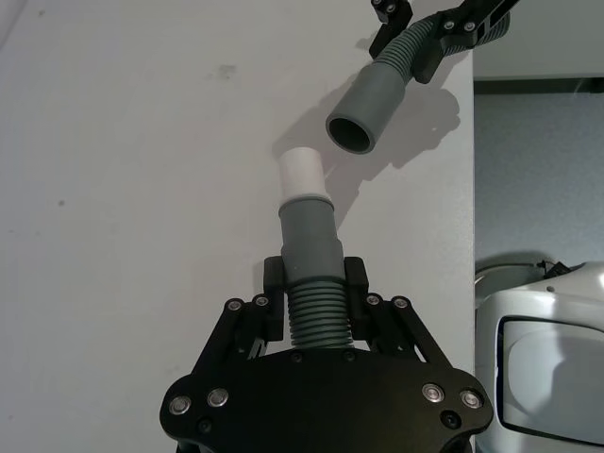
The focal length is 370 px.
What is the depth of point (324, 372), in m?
0.104
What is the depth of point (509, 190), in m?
1.034
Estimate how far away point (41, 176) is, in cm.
29.5
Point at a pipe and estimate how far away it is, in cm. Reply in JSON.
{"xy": [344, 129], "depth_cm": 19.7}
